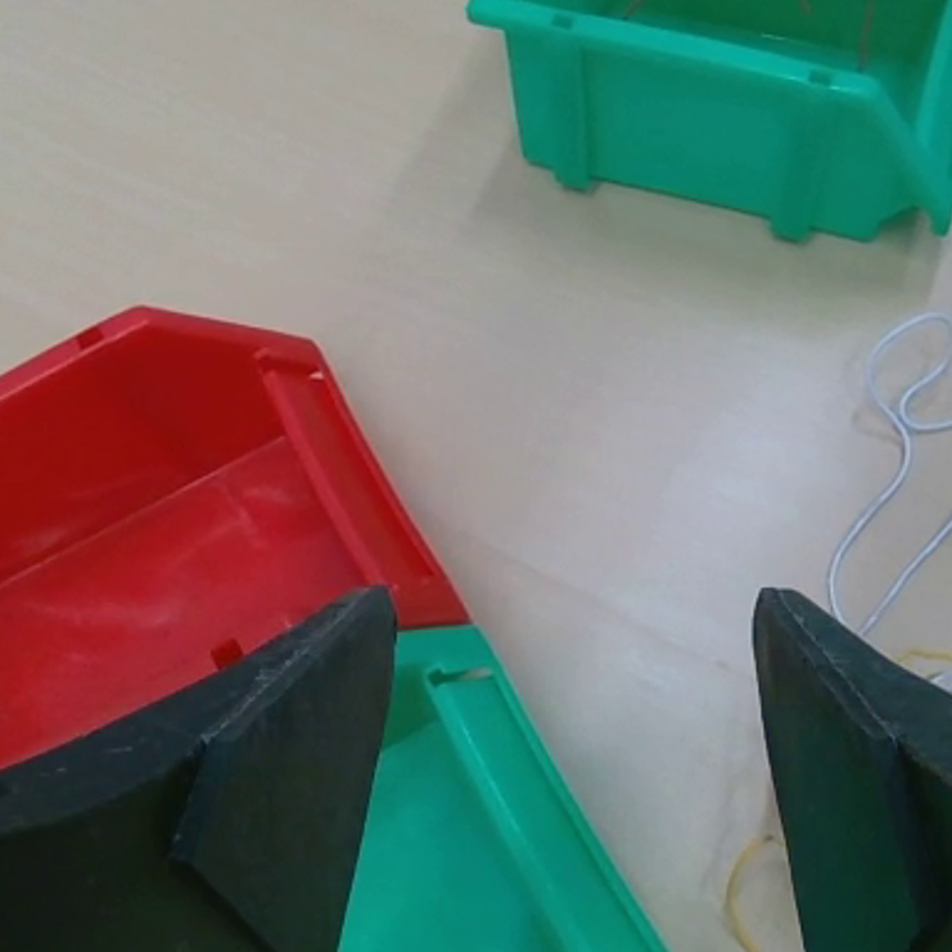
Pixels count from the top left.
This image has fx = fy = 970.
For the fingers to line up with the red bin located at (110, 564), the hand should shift 16cm to the left.
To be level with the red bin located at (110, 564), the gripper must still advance 11cm.
